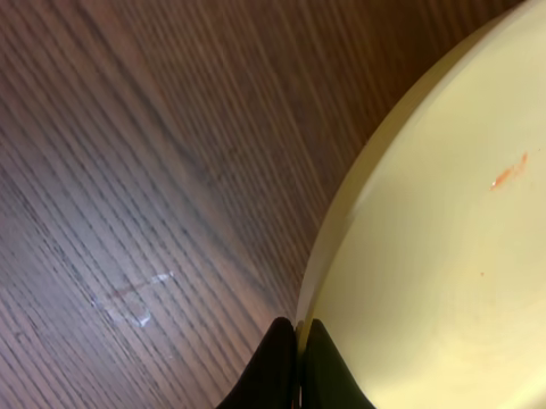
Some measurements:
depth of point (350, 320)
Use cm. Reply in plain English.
The camera sees point (350, 320) at a depth of 10.3 cm.

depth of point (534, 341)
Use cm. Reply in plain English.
The camera sees point (534, 341) at a depth of 13.4 cm.

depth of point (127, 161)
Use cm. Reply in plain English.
The camera sees point (127, 161) at a depth of 17.6 cm.

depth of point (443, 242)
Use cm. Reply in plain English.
The camera sees point (443, 242) at a depth of 10.4 cm.

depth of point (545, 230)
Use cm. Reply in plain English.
The camera sees point (545, 230) at a depth of 11.6 cm.

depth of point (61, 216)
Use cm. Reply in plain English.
The camera sees point (61, 216) at a depth of 18.3 cm.

